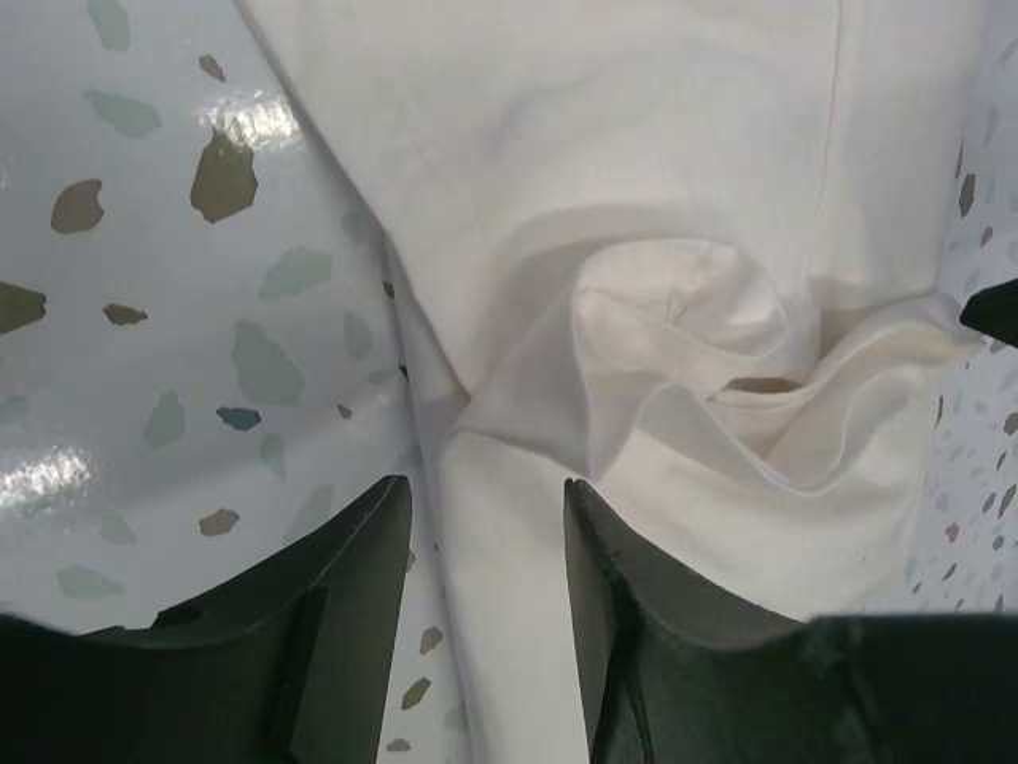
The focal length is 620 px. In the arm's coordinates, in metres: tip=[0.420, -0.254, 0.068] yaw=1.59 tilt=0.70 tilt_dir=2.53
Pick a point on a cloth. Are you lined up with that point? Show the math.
Cloth: at (662, 214)
Where the gripper would land if lowered straight down: (418, 424)
Error right in the image ≈ 0.092 m
Error up in the image ≈ 0.061 m
Image right, in the arm's axes = (cos(yaw), sin(yaw)) = (cos(1.59), sin(1.59)) = (-0.019, 1.000)
Image up, in the arm's axes = (-sin(yaw), cos(yaw)) = (-1.000, -0.019)
Move = error right · image right + error up · image up = 0.092 · (-0.019, 1.000) + 0.061 · (-1.000, -0.019) = (-0.063, 0.091) m
Target = tip + move = (0.420, -0.254) + (-0.063, 0.091) = (0.357, -0.163) m
Distance to move = √((-0.063)² + 0.091²) = 0.111 m
Lined up (within 0.02 m)? 0.111 ≥ 0.02, so no
